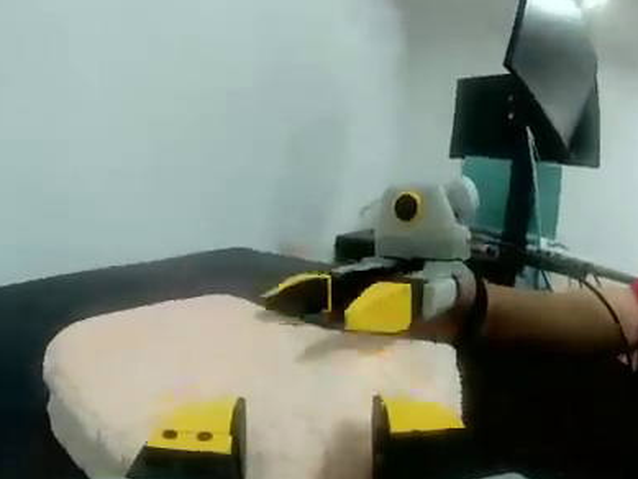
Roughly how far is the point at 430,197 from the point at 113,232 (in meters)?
0.424

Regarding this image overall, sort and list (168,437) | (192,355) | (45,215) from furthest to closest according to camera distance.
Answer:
(45,215)
(192,355)
(168,437)

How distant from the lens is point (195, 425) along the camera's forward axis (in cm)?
8.5

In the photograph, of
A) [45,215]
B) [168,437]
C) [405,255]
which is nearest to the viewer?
[168,437]

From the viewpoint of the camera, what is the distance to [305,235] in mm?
1035

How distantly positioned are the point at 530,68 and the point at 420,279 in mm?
587

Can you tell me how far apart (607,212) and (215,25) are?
1.995 meters

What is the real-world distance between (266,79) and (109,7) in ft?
1.390

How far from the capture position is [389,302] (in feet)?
0.627

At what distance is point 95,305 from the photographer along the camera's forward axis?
0.926ft

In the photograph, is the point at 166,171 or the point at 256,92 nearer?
the point at 166,171

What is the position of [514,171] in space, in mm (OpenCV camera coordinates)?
(506, -178, 788)

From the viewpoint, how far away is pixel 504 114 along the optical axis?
1.047 metres

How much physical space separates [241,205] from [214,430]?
0.669 m

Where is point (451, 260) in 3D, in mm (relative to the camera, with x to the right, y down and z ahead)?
(110, 17, 272)

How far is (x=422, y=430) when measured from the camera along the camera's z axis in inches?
3.34

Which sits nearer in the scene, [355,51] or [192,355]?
[192,355]

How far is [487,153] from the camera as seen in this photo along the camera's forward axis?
3.544 ft

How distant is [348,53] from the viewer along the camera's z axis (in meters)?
1.073

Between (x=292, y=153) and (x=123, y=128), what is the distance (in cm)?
50.8

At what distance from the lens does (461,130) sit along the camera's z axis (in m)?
1.171

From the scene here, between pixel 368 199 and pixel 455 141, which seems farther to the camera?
pixel 368 199

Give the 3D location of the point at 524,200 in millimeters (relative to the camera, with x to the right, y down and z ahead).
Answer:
(505, -97, 747)
